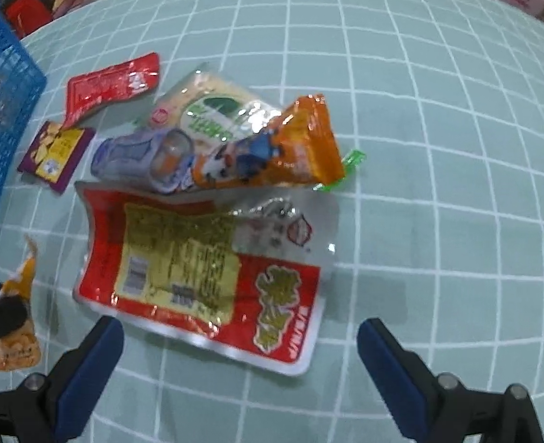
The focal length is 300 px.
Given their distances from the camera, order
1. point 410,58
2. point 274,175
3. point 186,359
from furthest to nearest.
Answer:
point 410,58 → point 186,359 → point 274,175

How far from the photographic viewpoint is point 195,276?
0.137 meters

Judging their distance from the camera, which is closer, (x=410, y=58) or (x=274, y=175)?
(x=274, y=175)

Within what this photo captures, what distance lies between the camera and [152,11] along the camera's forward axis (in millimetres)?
220

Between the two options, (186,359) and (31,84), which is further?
(31,84)

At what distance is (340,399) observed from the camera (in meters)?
0.118

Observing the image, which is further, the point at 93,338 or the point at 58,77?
the point at 58,77

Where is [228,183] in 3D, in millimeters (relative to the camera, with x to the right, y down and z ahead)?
(-17, -15, 117)

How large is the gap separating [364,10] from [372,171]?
15.9cm

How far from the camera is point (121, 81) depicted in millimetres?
186

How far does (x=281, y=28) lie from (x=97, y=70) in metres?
0.163

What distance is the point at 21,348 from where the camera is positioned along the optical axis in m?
0.115

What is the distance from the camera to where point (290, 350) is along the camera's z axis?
0.126m

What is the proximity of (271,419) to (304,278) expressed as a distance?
0.233 ft

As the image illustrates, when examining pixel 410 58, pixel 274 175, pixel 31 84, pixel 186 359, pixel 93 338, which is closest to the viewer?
pixel 93 338

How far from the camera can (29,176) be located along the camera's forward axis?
0.590 ft

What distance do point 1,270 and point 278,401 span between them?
0.753 feet

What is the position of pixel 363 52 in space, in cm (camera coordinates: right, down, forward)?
(6.7, -11.8, 17.5)

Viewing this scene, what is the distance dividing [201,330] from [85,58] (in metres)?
0.273

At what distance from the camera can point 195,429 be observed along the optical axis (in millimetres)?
118

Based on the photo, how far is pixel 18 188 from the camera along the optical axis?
0.179 m

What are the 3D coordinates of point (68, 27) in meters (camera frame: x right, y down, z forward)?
(-0.250, -0.257, 0.246)

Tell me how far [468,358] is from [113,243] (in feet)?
0.669
